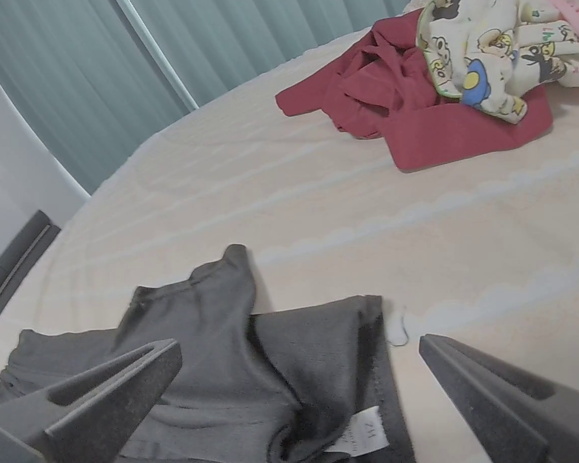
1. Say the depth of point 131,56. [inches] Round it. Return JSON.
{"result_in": 51}
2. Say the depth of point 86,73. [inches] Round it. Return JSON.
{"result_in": 53}
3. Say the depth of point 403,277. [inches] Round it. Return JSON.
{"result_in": 6}
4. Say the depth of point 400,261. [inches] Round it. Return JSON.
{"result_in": 6}
